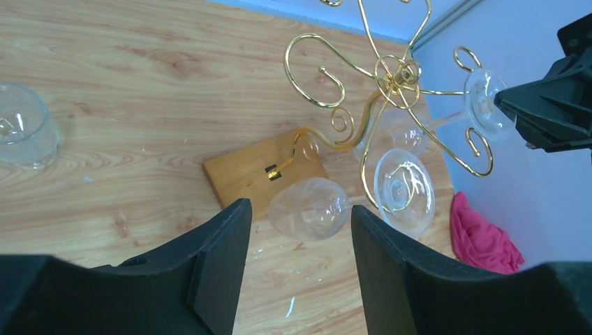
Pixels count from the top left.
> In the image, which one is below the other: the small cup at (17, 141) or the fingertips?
In the image, the fingertips are below the small cup at (17, 141).
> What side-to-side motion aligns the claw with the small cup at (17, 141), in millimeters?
293 mm to the left.
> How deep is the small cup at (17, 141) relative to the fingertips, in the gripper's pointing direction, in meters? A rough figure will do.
Looks like 0.13 m.
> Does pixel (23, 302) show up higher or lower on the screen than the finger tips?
In the photo, pixel (23, 302) appears lower than the finger tips.
